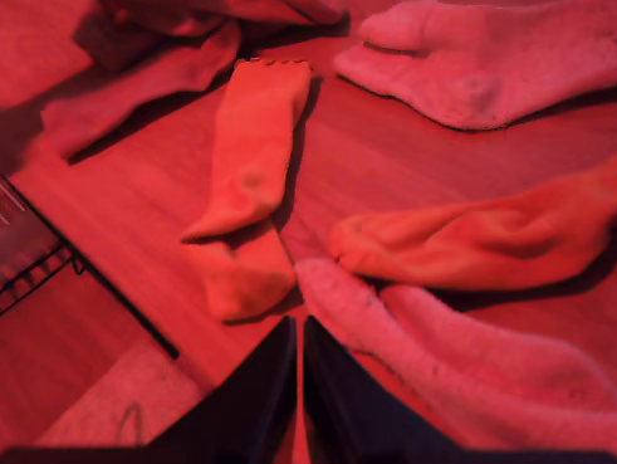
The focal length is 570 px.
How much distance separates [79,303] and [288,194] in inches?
43.58

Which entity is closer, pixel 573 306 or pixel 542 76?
pixel 573 306

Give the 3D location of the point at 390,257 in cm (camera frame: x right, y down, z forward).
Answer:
(4.0, 1.2, 28.1)

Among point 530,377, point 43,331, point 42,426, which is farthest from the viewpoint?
point 43,331

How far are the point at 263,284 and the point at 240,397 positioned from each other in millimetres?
213

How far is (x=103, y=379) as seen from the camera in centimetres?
118.9

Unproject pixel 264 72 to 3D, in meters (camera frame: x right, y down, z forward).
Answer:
(-0.033, -0.120, 0.423)

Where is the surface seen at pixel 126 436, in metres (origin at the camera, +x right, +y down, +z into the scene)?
(-0.351, 0.394, 1.102)

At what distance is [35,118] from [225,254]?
270 mm

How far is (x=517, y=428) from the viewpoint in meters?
0.216

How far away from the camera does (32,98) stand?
488 mm

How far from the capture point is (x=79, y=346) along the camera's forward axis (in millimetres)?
1256

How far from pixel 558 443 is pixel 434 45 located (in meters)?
0.281

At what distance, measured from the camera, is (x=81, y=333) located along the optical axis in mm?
1277

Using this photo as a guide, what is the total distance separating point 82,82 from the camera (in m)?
0.488

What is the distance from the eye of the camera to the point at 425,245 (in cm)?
30.9

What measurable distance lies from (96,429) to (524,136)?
104.2cm

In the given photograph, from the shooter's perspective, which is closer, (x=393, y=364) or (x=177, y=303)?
(x=393, y=364)

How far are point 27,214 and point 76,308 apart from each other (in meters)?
0.246

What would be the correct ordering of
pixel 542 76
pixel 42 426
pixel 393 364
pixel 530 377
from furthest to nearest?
pixel 42 426 → pixel 542 76 → pixel 393 364 → pixel 530 377

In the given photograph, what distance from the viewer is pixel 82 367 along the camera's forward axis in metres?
1.223

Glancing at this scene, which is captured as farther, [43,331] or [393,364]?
[43,331]

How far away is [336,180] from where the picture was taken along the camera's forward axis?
37.0 cm
